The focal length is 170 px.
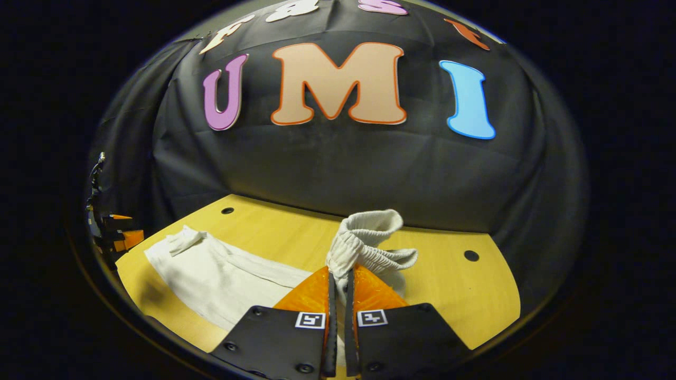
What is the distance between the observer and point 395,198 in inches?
19.16

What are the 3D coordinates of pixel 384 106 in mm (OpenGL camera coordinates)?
(108, 232, -335)

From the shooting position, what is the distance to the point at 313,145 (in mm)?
437

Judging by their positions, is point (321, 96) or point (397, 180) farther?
point (397, 180)

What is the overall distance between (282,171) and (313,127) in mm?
191

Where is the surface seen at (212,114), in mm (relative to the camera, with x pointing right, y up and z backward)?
(-455, 325, -404)

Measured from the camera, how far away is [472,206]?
0.429 m

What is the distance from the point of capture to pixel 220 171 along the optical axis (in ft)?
1.868

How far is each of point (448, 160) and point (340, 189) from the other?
1.084 ft

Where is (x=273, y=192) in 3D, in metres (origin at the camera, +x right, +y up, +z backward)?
(-0.229, 0.005, -0.563)

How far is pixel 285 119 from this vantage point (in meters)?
0.402

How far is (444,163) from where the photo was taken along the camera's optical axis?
1.251 feet

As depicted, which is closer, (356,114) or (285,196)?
(356,114)

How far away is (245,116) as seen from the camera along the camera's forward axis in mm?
410

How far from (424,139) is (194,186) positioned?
1.063 metres

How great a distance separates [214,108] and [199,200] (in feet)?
2.190

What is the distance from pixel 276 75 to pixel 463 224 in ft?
2.670

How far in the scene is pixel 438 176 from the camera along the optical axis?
1.336ft

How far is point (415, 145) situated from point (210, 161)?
0.759 m

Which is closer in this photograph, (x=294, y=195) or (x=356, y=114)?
(x=356, y=114)

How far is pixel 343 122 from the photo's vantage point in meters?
0.384
